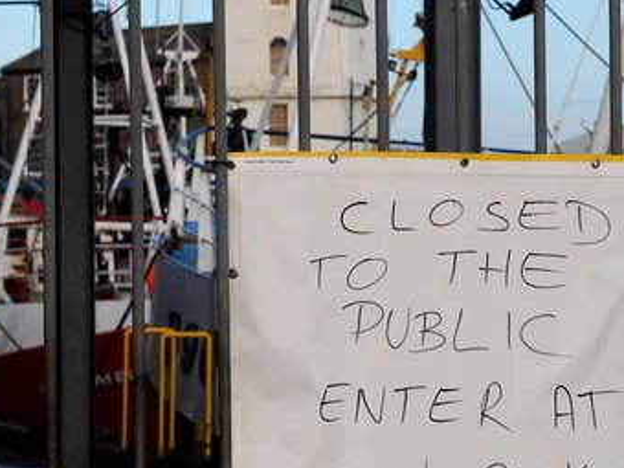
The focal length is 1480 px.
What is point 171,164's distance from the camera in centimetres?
2112

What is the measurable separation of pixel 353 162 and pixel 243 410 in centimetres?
77

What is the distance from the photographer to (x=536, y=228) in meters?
4.32

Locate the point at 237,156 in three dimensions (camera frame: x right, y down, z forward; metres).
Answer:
(-0.21, -0.22, 4.15)

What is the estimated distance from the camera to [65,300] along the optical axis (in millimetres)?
11822

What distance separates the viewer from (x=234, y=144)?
55.7 feet

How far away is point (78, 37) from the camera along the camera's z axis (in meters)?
11.7

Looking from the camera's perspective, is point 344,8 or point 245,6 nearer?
point 344,8

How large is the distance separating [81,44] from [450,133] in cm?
423

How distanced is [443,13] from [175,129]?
2595 cm

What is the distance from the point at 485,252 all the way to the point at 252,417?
2.70 ft

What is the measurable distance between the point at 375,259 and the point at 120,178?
127 ft

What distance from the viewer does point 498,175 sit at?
4.30 meters

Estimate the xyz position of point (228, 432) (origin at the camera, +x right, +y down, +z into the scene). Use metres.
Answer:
(-0.23, 0.56, 4.16)

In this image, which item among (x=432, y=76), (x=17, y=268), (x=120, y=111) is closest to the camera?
(x=432, y=76)

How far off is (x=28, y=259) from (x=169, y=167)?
19.6ft

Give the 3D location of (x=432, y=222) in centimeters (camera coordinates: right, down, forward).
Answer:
(35, -3, 426)

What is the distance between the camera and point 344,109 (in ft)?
153

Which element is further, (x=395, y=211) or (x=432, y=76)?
(x=432, y=76)

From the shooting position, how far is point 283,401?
13.8 feet

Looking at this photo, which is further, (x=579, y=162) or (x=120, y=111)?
(x=120, y=111)

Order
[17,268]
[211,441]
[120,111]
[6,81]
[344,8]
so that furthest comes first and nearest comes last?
1. [6,81]
2. [120,111]
3. [17,268]
4. [344,8]
5. [211,441]

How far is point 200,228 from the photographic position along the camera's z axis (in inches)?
693
